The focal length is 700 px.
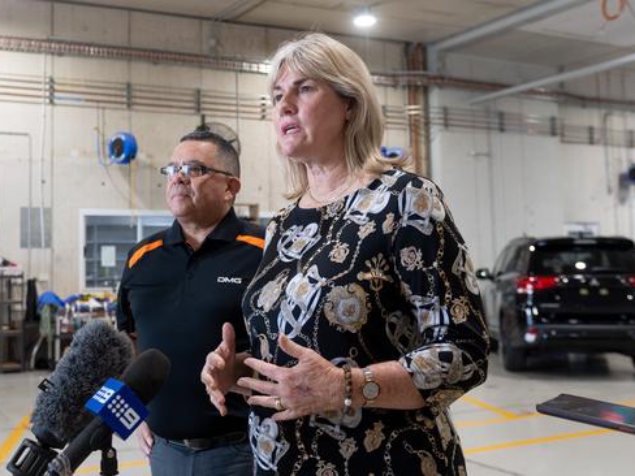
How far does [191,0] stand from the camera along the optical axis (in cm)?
1064

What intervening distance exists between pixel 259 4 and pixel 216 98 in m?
1.65

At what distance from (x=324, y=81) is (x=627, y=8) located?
1072 centimetres

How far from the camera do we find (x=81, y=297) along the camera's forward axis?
9.79 meters

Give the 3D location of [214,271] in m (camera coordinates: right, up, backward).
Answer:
(-0.34, -0.11, -2.31)

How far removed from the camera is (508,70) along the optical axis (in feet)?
47.2

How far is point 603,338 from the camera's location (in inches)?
314

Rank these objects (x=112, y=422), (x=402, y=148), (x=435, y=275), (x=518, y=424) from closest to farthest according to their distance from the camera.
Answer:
(x=112, y=422)
(x=435, y=275)
(x=518, y=424)
(x=402, y=148)

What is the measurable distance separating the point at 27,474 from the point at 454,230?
86 cm

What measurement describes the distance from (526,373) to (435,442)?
811 centimetres

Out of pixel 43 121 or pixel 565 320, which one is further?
pixel 43 121

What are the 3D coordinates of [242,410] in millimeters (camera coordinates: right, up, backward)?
(-229, -527, -2126)

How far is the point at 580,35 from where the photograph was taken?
479 inches

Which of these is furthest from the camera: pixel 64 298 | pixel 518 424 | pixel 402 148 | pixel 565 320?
pixel 402 148

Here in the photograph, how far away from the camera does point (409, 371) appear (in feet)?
4.12

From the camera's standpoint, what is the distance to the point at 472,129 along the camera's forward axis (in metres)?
13.7

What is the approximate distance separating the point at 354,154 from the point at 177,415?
1075mm

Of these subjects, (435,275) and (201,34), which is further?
(201,34)

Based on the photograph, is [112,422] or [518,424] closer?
[112,422]

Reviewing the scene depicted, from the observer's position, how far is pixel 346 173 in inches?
61.1

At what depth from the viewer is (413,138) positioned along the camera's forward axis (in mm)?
13165

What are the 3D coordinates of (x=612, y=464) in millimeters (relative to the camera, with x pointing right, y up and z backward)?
(2040, -1575, -4949)

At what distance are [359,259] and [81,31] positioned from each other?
34.6 ft
